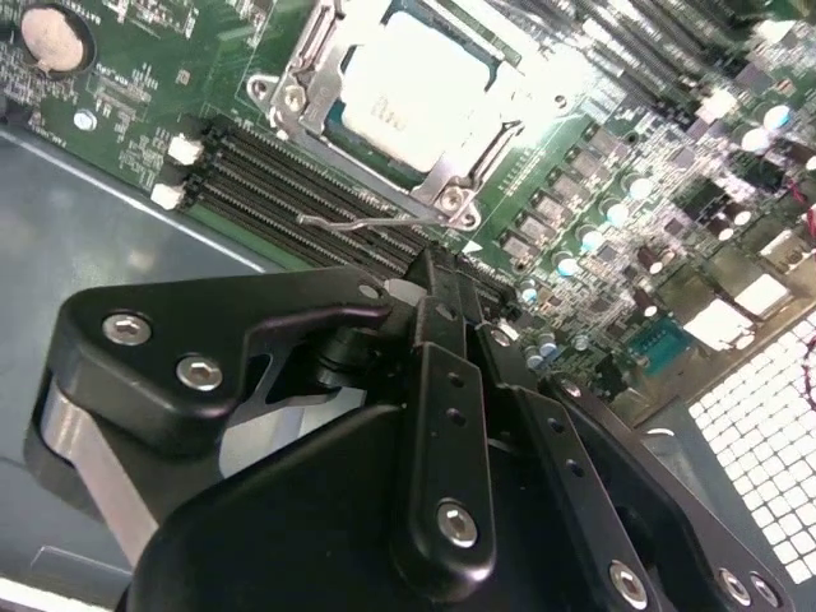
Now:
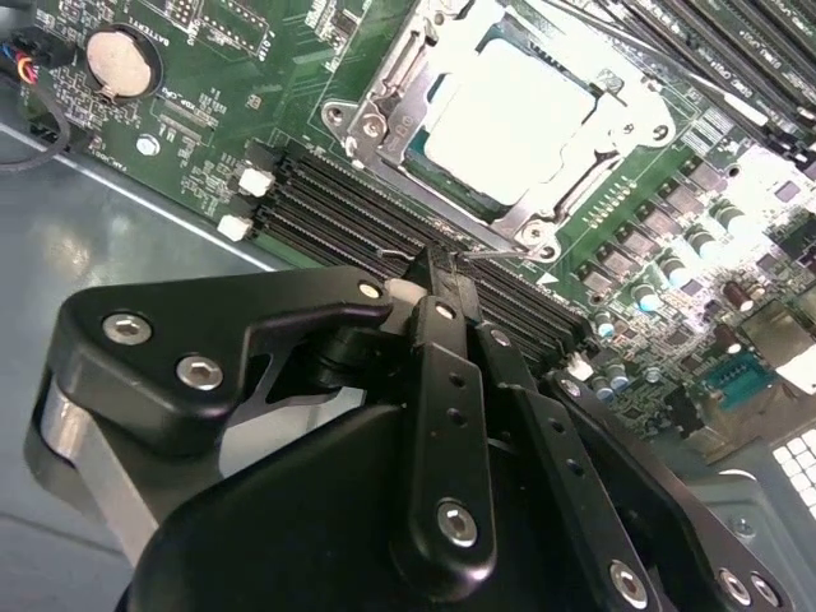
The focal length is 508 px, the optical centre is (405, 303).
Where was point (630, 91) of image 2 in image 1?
[528, 62]
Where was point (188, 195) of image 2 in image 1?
[126, 170]
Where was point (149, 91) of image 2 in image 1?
[84, 66]
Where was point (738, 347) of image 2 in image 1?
[654, 310]
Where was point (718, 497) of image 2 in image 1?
hidden
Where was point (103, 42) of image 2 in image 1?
[37, 19]
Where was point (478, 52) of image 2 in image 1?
[384, 25]
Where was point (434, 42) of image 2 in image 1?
[342, 16]
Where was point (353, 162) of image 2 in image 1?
[278, 133]
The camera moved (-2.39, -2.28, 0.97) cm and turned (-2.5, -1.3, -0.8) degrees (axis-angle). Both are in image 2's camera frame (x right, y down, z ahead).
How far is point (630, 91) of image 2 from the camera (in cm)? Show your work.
Match in image 1: (528, 62)
Lens distortion: small
Corrected for the turn = (528, 62) rotated by (2.5, 1.3, 0.8) degrees = (547, 35)
Disparity in x = 547 - 630 = -83 px
Pixels from centre = 547 - 405 = 142 px
Depth = (focal length · move right - pixels from centre · move ahead) / disparity = (508 · (-2.39) - 142 · 0.97) / (-83) = (-1214.12 - 137.74) / (-83) = -1351.86 / (-83) = 16.3 cm
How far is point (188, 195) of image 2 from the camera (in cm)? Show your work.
Match in image 1: (126, 170)
Lens distortion: small
Corrected for the turn = (126, 170) rotated by (2.5, 1.3, 0.8) degrees = (139, 144)
Disparity in y = 144 - 195 = -51 px
Pixels from centre = 144 - 303 = -159 px
Depth = (focal length · move down - pixels from centre · move ahead) / disparity = (508 · (-2.28) - (-159) · 0.97) / (-51) = (-1158.24 - (-154.23)) / (-51) = -1004.01 / (-51) = 19.7 cm
